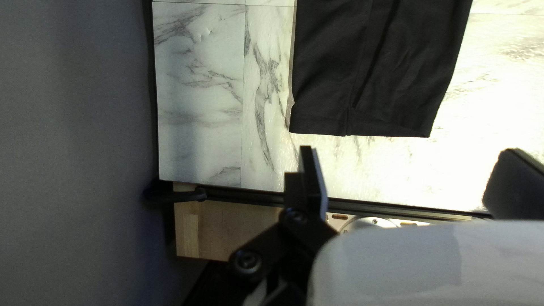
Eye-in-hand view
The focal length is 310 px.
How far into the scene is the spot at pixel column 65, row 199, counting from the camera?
38.9 centimeters
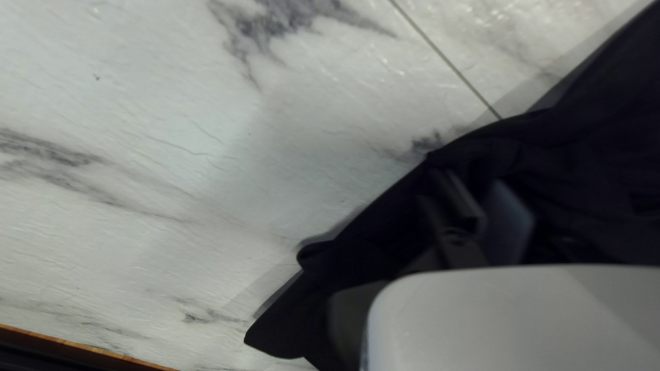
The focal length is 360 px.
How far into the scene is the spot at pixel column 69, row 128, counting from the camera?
14.3 centimeters
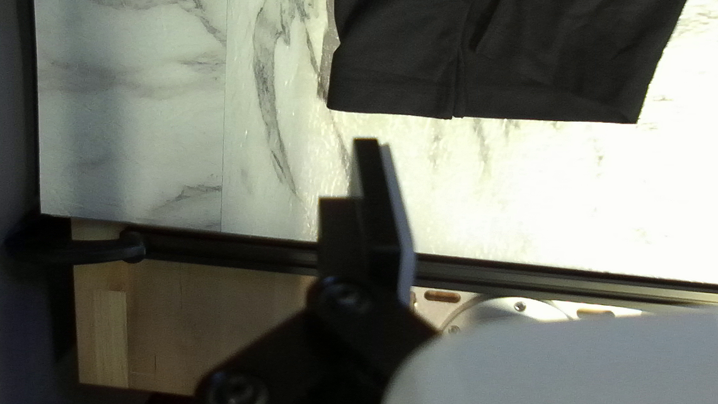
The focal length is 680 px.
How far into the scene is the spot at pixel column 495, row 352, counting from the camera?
7.6 centimeters
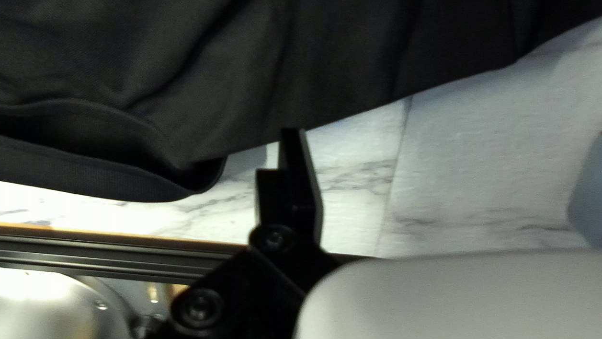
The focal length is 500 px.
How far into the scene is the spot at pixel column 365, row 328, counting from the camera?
7.3 centimeters
